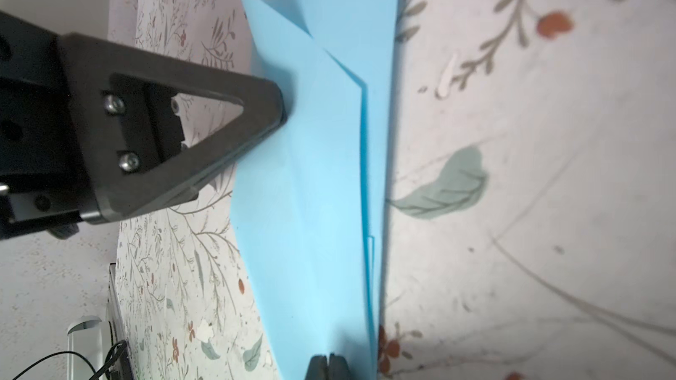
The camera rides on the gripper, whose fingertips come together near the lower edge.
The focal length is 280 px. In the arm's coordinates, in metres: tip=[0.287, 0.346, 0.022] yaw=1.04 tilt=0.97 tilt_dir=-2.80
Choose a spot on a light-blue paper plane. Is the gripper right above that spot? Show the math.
Light-blue paper plane: at (308, 198)
Going straight down, the gripper lands at: (340, 367)
Error right in the picture ≈ -0.013 m
Error up in the picture ≈ 0.056 m
Picture right, in the arm's axes = (cos(yaw), sin(yaw)) = (cos(1.04), sin(1.04)) = (0.506, 0.862)
Picture up, in the arm's axes = (-sin(yaw), cos(yaw)) = (-0.862, 0.506)
Move = error right * picture right + error up * picture up = -0.013 * (0.506, 0.862) + 0.056 * (-0.862, 0.506) = (-0.055, 0.017) m
Target = tip + move = (0.287, 0.346) + (-0.055, 0.017) = (0.232, 0.363) m
Length of the move = sqrt((-0.055)^2 + 0.017^2) = 0.058 m
Lined up (within 0.02 m)? 0.058 >= 0.02, so no
